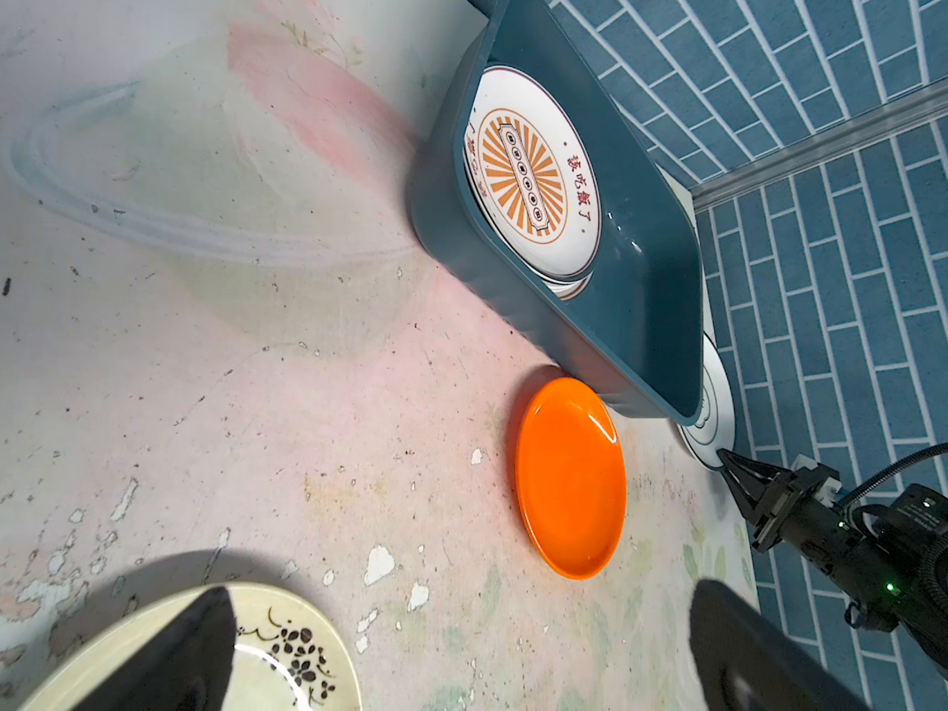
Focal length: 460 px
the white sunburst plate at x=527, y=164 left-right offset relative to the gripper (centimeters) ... right: 6.2
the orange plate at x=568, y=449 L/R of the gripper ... right
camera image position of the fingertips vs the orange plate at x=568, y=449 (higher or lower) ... lower
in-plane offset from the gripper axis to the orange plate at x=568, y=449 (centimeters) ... right: 9.8, down: 17.9
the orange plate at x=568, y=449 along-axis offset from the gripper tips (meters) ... 0.260
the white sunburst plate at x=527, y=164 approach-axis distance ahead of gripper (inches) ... 14.1
